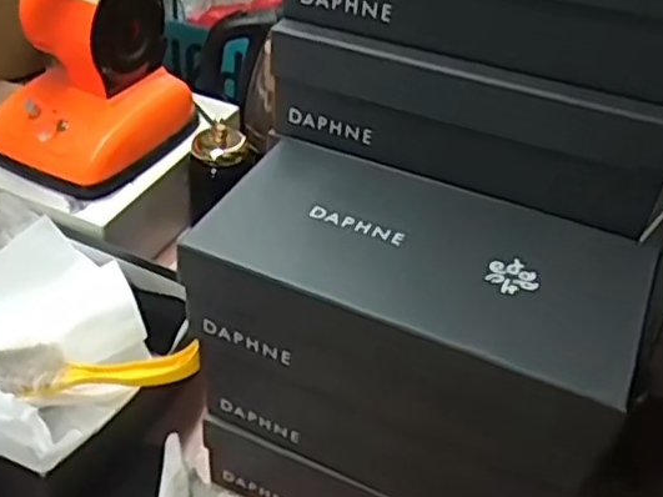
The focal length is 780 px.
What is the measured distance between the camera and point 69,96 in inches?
34.07

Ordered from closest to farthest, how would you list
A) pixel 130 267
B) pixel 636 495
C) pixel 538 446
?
pixel 538 446
pixel 130 267
pixel 636 495

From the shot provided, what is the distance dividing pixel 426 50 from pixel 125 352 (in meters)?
0.455

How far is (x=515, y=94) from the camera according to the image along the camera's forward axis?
550mm

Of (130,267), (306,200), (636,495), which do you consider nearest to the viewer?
(306,200)

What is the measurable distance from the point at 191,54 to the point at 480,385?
78.1 cm

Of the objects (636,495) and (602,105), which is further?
(636,495)

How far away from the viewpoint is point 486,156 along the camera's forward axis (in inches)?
22.52

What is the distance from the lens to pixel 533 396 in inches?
18.78

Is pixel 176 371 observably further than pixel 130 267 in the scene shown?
No

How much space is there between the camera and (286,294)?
518 millimetres

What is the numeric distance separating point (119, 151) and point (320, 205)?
36.7 centimetres

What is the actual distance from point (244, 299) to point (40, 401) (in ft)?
0.896

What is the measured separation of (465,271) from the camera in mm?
534

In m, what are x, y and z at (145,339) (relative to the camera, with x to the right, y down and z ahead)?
(-0.189, 0.092, 0.782)

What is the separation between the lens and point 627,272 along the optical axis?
1.756 feet

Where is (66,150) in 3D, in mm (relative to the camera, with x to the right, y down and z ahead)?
(-287, -106, 823)

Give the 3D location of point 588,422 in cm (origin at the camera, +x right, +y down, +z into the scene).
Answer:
(14.9, 10.1, 47.1)

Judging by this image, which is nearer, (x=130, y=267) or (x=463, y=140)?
(x=463, y=140)

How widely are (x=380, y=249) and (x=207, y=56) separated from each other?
0.576 m

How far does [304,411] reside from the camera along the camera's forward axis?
59.8cm

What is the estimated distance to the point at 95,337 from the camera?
77.9 cm

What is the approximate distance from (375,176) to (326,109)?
0.215 ft
